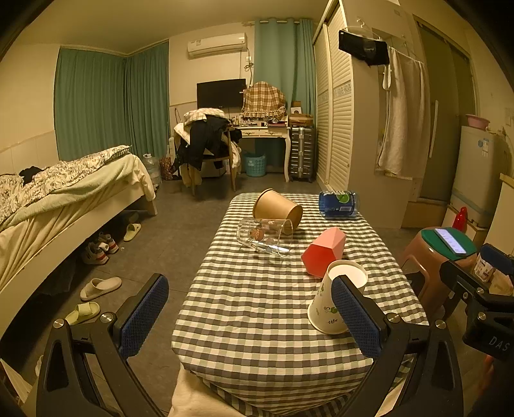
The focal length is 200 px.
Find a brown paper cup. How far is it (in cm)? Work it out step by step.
Pixel: (272, 204)
Opposite edges: (256, 200), (299, 221)
Apparent span = √((299 - 256)² + (221 - 200)²) = 48 px
Physical span ≈ 11.0 cm
Depth = focal length · physical span / apparent span = 200 · 11.0 / 48 = 45.8 cm
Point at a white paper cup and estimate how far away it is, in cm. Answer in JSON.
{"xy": [323, 316], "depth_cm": 21.2}
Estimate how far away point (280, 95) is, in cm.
228.1
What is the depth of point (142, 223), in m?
1.595
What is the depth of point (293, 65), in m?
2.081
